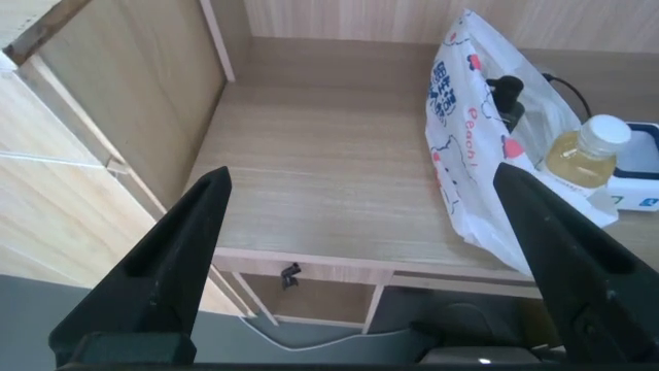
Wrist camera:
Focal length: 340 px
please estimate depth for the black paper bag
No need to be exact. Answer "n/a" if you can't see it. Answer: n/a
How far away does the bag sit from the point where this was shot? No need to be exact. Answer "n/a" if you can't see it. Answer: 39 cm
